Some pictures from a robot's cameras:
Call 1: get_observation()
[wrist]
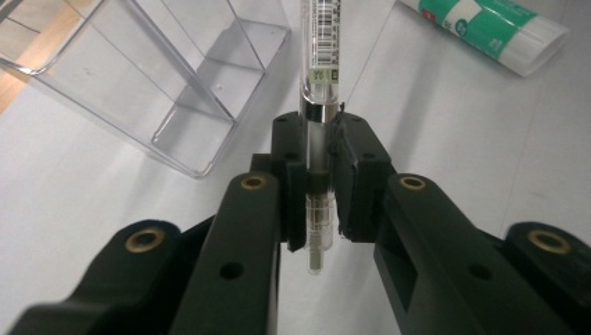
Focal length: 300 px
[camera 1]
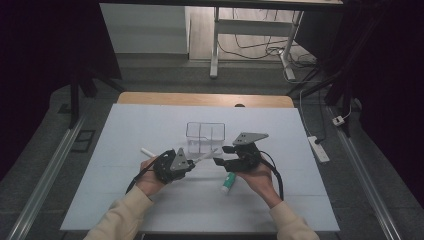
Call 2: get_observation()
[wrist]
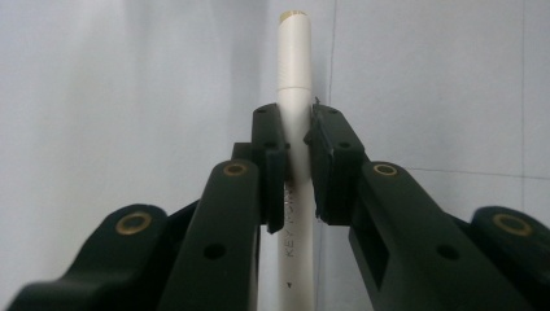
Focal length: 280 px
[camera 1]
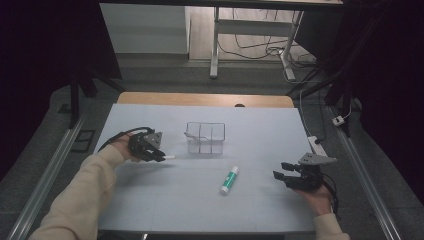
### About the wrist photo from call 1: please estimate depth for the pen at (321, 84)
It's 8.8 cm away.

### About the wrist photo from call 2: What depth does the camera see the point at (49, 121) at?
Roughly 15.0 cm.

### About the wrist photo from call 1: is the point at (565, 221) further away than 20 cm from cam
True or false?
false

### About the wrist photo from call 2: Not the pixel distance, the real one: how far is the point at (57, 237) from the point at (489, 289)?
It's about 17.8 cm.

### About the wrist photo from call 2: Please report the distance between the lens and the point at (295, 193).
Around 10.2 cm.

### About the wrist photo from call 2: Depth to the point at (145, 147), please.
Estimated at 14.5 cm.

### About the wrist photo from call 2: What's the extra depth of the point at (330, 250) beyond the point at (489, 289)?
My estimate is 8.7 cm.

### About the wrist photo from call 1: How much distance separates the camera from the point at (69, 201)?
Estimated at 21.1 cm.

